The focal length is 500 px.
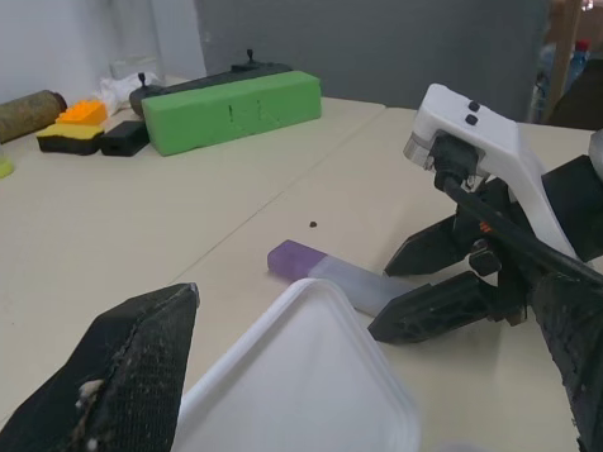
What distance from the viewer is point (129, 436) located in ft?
0.22

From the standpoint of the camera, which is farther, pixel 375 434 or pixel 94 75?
pixel 94 75

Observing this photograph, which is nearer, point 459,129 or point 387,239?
point 459,129

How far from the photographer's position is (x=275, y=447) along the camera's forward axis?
0.15 metres

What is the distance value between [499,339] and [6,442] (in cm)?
25.0

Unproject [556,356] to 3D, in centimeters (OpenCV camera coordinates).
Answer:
(4.5, 2.3, 8.6)

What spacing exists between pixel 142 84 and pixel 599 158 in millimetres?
565

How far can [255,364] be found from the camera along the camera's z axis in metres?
0.16

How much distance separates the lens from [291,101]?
0.59 m

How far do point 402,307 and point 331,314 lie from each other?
0.08 m

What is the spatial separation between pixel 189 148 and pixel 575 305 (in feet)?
1.66

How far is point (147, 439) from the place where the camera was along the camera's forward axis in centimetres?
7.2

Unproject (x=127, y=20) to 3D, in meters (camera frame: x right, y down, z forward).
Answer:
(-0.231, -0.272, 0.694)

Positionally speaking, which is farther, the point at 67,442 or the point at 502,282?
the point at 502,282

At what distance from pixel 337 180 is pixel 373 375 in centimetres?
28.5

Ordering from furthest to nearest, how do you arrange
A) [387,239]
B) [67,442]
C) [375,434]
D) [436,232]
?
[387,239] → [436,232] → [375,434] → [67,442]

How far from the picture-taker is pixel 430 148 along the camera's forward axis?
0.21m

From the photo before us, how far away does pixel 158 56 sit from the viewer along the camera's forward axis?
0.74 m

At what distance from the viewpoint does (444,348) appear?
26.0cm

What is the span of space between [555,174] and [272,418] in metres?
0.16

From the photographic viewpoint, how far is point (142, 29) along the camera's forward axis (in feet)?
2.33

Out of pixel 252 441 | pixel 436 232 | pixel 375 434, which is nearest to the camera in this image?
pixel 252 441

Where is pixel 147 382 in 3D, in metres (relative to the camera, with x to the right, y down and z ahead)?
(-0.022, 0.023, 0.073)
